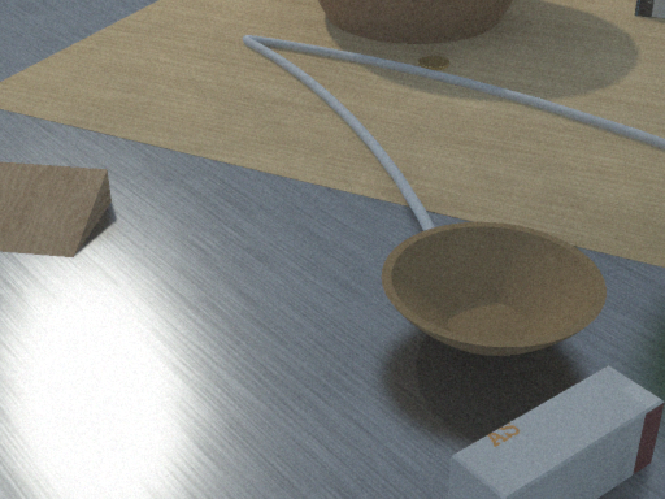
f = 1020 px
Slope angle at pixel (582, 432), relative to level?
0°.
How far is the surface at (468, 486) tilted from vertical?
0°.
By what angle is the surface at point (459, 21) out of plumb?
25°.
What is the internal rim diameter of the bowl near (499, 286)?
7.9 cm.
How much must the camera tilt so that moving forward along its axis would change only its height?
58°.
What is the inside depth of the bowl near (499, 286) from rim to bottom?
2.2 cm.
